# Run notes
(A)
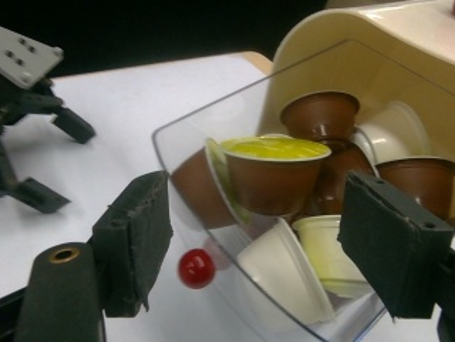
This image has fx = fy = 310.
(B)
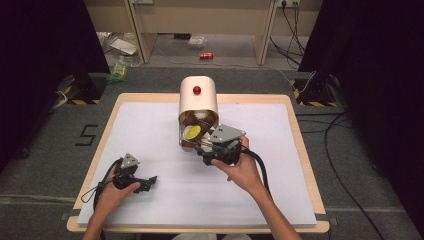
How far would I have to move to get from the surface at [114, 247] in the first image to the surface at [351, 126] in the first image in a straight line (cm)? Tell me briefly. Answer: roughly 17.3 centimetres
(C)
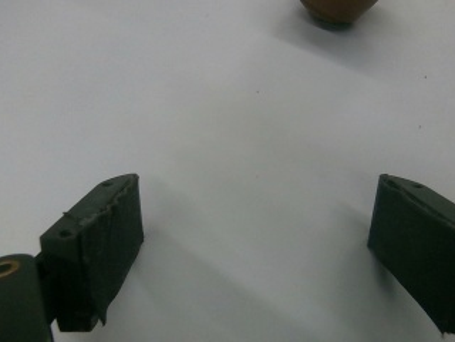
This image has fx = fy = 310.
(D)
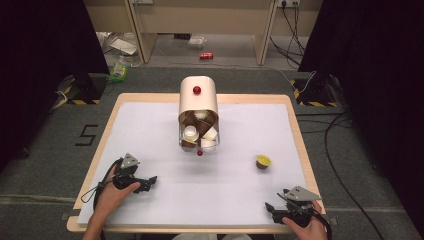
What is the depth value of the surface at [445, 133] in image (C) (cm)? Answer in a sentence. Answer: It's roughly 12.7 centimetres from the lens.
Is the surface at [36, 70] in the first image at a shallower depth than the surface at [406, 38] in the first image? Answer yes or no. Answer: No.
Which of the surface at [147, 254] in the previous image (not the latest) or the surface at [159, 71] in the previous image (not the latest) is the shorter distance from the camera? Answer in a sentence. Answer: Pretty sure it's the surface at [147, 254] in the previous image (not the latest).
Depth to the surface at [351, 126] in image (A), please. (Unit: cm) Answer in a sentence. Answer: Its depth is about 19.8 centimetres.
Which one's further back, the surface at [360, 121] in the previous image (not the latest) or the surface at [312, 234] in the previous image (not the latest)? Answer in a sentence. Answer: The surface at [360, 121] in the previous image (not the latest) is farther.
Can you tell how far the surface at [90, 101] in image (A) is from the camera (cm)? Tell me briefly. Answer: Roughly 39.9 centimetres.
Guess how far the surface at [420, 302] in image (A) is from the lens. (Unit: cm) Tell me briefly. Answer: 7.1 centimetres from the camera.
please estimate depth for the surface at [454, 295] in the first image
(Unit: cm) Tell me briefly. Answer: Roughly 6.3 centimetres from the viewpoint.
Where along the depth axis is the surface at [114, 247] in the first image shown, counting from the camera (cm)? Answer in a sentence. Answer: The depth is 6.8 centimetres.
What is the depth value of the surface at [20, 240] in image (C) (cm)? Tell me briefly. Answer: Around 10.7 centimetres.
